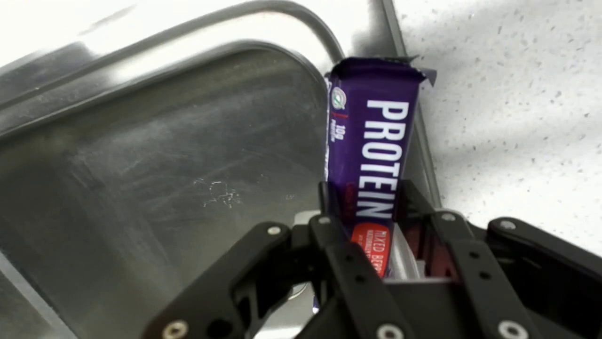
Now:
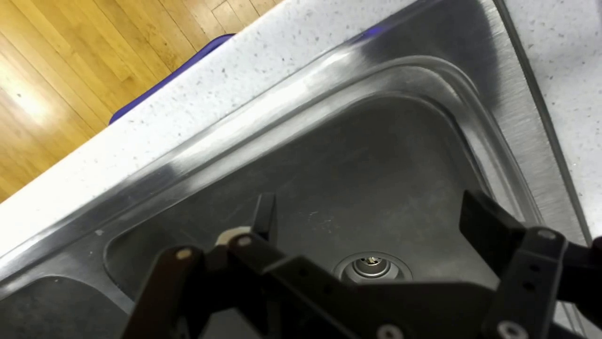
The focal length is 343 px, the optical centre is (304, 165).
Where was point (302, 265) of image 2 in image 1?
on the gripper
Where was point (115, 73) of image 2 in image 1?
hidden
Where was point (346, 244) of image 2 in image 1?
[245, 223]
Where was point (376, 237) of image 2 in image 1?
[276, 221]
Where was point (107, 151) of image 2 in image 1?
out of view
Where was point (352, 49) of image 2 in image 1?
out of view
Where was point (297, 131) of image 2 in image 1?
[164, 65]
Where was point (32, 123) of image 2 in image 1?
out of view
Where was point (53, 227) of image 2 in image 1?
out of view
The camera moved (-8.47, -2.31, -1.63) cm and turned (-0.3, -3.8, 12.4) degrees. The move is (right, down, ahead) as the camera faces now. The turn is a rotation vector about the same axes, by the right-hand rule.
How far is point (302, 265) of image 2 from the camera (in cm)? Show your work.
Same point in image 1: it moves with the camera, so can't triangulate
Depth ≈ 9.4 cm
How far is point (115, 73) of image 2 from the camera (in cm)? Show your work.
Same point in image 1: hidden, so can't triangulate
Depth ≈ 117.8 cm
